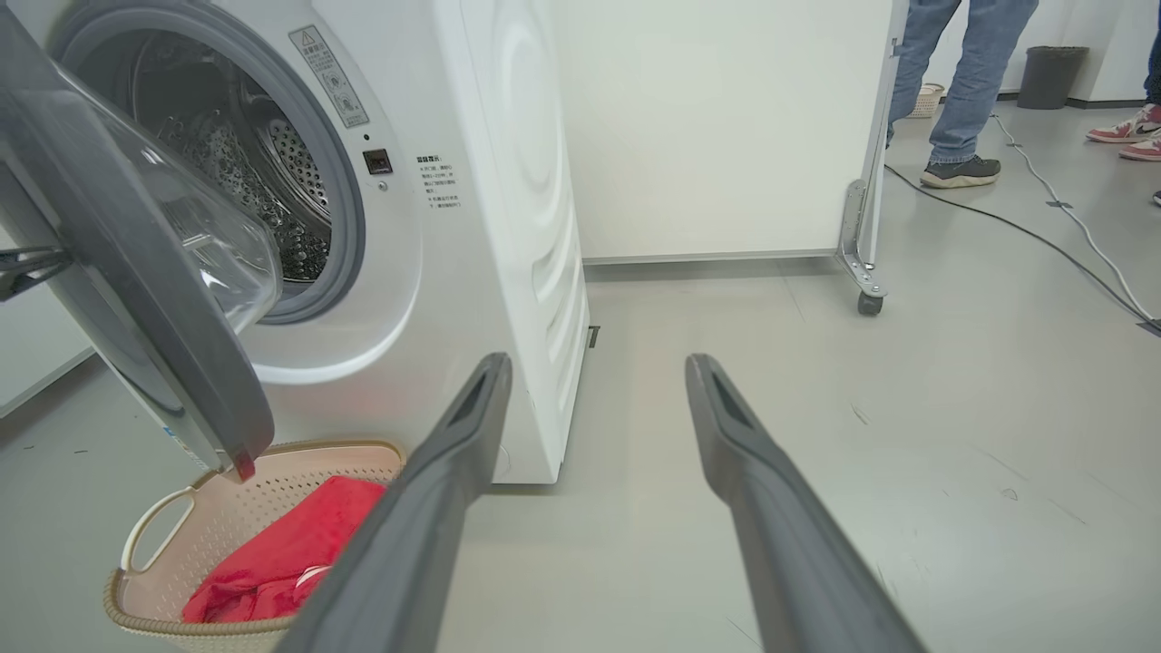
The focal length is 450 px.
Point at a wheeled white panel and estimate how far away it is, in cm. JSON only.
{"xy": [726, 135], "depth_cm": 85.5}
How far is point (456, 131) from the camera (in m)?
0.36
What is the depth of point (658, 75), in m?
0.81
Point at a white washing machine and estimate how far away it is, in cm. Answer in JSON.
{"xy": [490, 228], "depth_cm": 40.3}
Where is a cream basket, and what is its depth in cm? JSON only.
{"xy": [311, 453], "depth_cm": 55.4}
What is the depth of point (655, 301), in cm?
104.6
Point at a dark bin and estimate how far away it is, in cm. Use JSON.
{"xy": [1051, 77], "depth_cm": 186.3}
